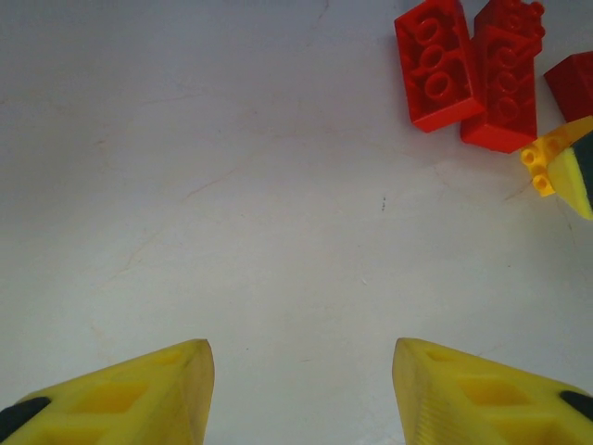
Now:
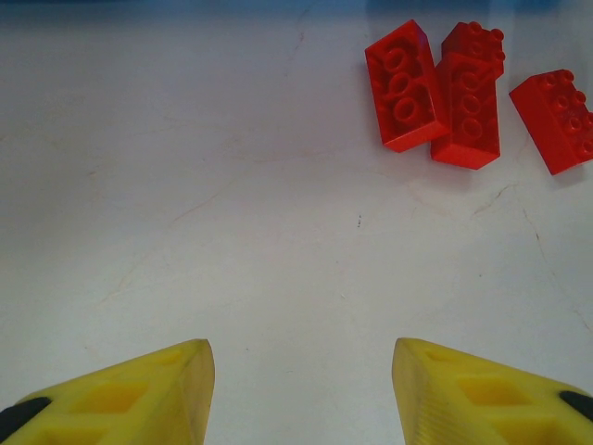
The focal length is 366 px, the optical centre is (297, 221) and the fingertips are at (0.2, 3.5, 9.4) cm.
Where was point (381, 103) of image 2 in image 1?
[411, 78]
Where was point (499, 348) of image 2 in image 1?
[527, 343]
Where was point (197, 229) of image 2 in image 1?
[212, 206]
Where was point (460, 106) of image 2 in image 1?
[496, 83]
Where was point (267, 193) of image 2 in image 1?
[287, 170]
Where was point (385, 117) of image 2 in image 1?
[415, 93]
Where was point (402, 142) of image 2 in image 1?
[432, 120]
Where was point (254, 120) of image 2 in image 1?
[274, 92]
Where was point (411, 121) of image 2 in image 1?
[443, 98]
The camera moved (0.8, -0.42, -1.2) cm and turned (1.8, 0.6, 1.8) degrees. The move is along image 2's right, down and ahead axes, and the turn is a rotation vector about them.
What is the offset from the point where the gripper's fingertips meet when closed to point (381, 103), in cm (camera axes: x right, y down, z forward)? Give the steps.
Match in image 1: (411, 78)
Lens distortion: small
Without the rotation = (411, 78) rotated by (-1.8, -0.6, -1.8) degrees = (401, 88)
Parallax in x = 401 - 381 = 20 px
Pixels from centre = 401 - 297 = 104 px
Depth = (focal length · move right - pixels from centre · move ahead) / parallax = (366 · 0.8 - 104 · (-1.2)) / 20 = (292.8 - (-124.8)) / 20 = 417.6 / 20 = 20.9 cm
Right of the camera = (x - centre x) · depth / focal length = (381 - 297) · 20.9 / 366 = 4.8 cm
Down from the camera = (y - centre y) · depth / focal length = (103 - 221) · 20.9 / 366 = -6.7 cm
From the fingertips = (right, down, depth) - fingertips = (4.8, -6.7, 20.9) - (0.2, 3.5, 9.4) = (4.6, -10.2, 11.5) cm
Would the fingertips close on that exact spot? no
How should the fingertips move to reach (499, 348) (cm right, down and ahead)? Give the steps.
Match in image 1: (527, 343)
Lens distortion: small
Without the rotation = (527, 343) rotated by (-1.8, -0.6, -1.8) degrees = (528, 348)
Parallax in x = 528 - 499 = 29 px
Pixels from centre = 528 - 297 = 231 px
Depth = (focal length · move right - pixels from centre · move ahead) / parallax = (366 · 0.8 - 231 · (-1.2)) / 29 = (292.8 - (-277.2)) / 29 = 570 / 29 = 19.7 cm
Right of the camera ≈ 11.1 cm
Down from the camera ≈ 6.9 cm
From the fingertips = (right, down, depth) - fingertips = (11.1, 6.9, 19.7) - (0.2, 3.5, 9.4) = (10.9, 3.4, 10.3) cm
Would the fingertips close on that exact spot? no
